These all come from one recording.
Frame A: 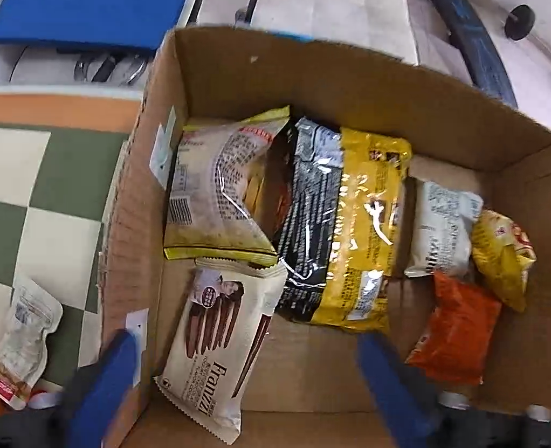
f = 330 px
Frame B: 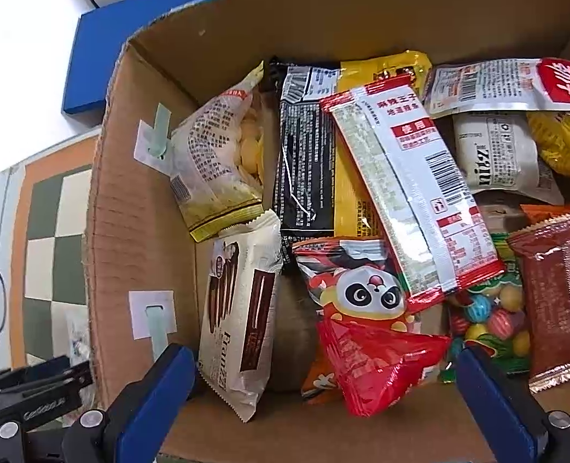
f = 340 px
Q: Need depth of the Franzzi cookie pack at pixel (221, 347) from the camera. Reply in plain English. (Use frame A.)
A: It's 18.9 centimetres away.
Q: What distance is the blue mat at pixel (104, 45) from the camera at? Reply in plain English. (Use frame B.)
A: Around 61.3 centimetres.
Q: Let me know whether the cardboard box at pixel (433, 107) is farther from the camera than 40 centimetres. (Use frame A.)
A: No
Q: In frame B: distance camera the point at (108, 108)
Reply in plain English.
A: I'd estimate 17.4 centimetres.
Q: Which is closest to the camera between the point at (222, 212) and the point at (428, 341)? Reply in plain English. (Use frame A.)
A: The point at (222, 212) is nearer.
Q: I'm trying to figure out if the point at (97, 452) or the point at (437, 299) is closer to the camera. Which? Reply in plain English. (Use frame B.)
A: The point at (97, 452) is closer.
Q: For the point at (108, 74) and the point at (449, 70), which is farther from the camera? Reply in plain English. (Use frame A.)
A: The point at (449, 70) is further.
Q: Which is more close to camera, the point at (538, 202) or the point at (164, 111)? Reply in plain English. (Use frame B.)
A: The point at (538, 202) is in front.
